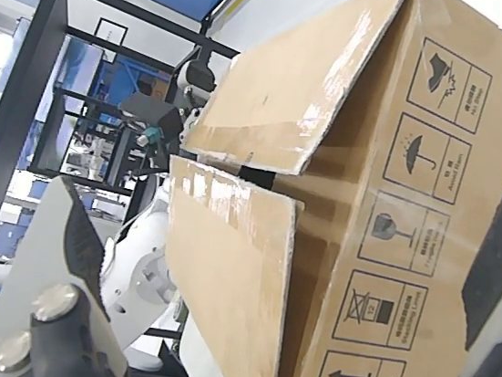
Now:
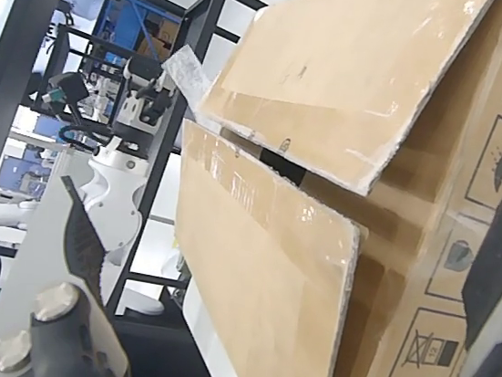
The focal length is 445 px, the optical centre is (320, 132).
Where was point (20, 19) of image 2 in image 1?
[18, 83]
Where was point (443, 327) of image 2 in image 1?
[377, 287]
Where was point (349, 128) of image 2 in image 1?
[293, 133]
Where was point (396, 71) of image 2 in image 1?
[326, 86]
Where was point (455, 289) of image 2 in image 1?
[384, 255]
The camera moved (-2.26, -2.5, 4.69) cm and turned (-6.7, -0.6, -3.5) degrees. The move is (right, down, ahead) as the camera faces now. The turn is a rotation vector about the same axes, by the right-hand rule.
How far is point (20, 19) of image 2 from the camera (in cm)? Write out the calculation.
In image 1: (18, 83)
Lens distortion: too large to triangulate
Depth ≈ 78.7 cm
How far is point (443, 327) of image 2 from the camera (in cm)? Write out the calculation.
In image 1: (377, 287)
Lens distortion: small
Without the rotation = (377, 287) rotated by (6.7, 0.6, 3.5) degrees = (372, 234)
Parallax in y = 234 - 327 = -93 px
Pixels from centre = 234 - 132 = 102 px
Depth = (focal length * move down - pixels from centre * move ahead) / parallax = (445 * (-2.5) - 102 * 4.69) / (-93) = (-1112.5 - 478.38) / (-93) = -1590.88 / (-93) = 17.1 cm
